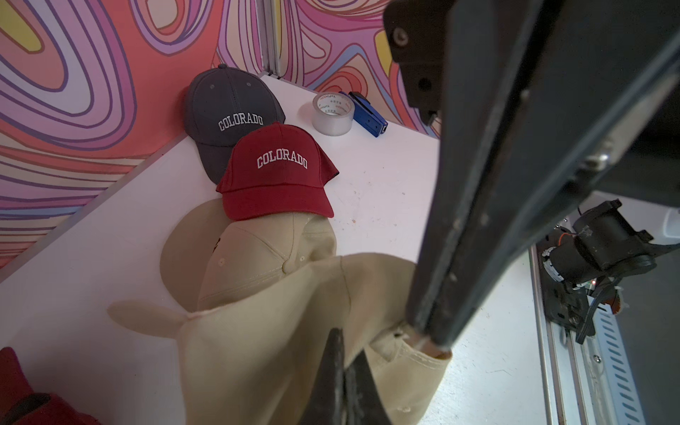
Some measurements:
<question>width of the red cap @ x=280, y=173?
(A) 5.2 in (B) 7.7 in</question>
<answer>(B) 7.7 in</answer>
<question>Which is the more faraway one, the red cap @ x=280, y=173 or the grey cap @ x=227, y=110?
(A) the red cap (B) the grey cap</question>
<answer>(B) the grey cap</answer>
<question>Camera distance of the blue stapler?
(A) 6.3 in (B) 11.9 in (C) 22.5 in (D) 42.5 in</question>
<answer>(C) 22.5 in</answer>
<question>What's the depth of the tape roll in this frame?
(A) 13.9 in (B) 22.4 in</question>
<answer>(B) 22.4 in</answer>
